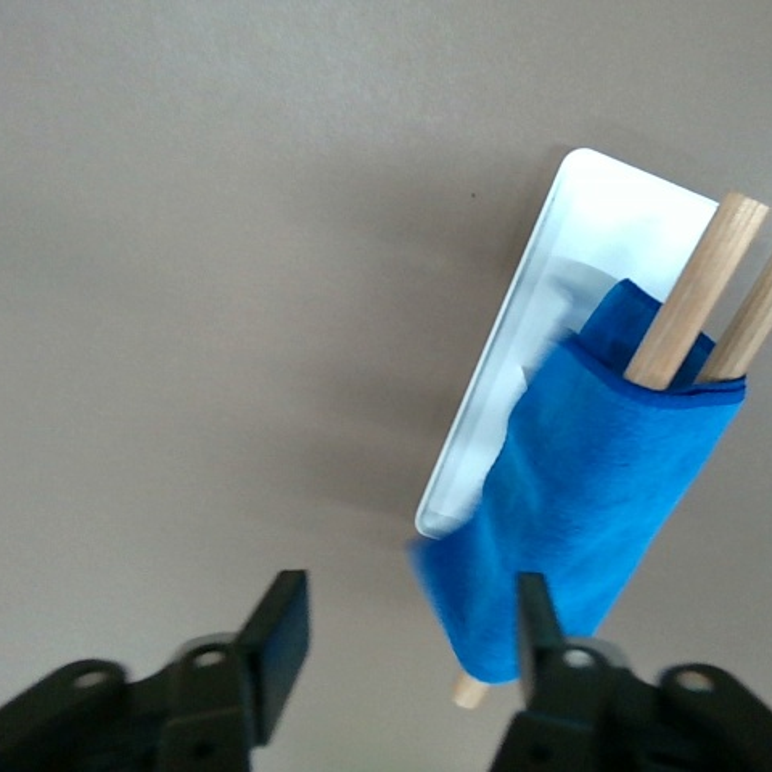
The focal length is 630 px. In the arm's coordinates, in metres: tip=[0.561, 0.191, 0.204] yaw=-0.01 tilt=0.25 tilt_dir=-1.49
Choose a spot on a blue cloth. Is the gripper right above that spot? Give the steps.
Blue cloth: at (602, 454)
Where the gripper would land: (422, 381)
Gap right in the image: about 0.068 m
Gap up in the image: about 0.016 m (measured in the arm's xy plane; from this camera angle, the point appears below the landing spot)
Image right, in the arm's axes = (cos(yaw), sin(yaw)) = (cos(-0.01), sin(-0.01)) = (1.000, -0.010)
Image up, in the arm's axes = (-sin(yaw), cos(yaw)) = (0.010, 1.000)
Move = gap right * image right + gap up * image up = 0.068 * (1.000, -0.010) + 0.016 * (0.010, 1.000) = (0.068, 0.015) m
Goal = tip + move = (0.561, 0.191) + (0.068, 0.015) = (0.629, 0.206) m
Distance to move = sqrt(0.068^2 + 0.015^2) = 0.070 m
Lined up (within 0.02 m)? 0.070 >= 0.02, so no
